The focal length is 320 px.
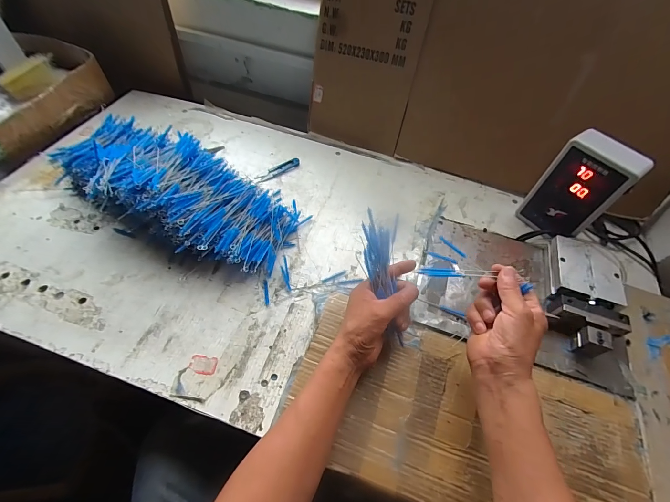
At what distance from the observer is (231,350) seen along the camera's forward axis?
0.453 metres

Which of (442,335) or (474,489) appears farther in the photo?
(442,335)

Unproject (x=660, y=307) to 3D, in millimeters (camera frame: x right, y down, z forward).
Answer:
(550, 95, 536)

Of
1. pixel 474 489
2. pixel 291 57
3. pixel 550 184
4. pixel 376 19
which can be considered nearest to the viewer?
pixel 474 489

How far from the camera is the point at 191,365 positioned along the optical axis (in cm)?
43.7

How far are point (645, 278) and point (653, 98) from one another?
32.2 cm

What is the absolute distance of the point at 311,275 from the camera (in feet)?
1.754

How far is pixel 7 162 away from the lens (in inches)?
25.86

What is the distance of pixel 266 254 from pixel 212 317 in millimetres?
127

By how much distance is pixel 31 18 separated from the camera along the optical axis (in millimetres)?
871

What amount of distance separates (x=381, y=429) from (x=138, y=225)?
0.485m

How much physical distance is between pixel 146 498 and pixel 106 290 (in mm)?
300

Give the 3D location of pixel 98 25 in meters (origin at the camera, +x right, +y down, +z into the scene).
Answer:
(-0.670, -0.639, 0.899)

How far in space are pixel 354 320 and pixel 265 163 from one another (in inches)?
17.41

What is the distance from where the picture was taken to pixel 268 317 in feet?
1.591

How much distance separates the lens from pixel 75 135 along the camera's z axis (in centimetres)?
76.5

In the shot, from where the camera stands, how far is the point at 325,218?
60.9 centimetres

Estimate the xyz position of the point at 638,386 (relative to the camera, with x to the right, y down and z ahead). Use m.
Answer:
(0.432, 0.193, 0.453)

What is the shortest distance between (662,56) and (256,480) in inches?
34.07

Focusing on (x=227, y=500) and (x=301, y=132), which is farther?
(x=301, y=132)

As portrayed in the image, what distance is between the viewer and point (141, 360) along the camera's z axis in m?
0.438

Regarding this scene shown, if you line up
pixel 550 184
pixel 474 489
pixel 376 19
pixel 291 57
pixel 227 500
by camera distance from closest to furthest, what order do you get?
pixel 227 500, pixel 474 489, pixel 550 184, pixel 376 19, pixel 291 57

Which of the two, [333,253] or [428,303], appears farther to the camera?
[333,253]
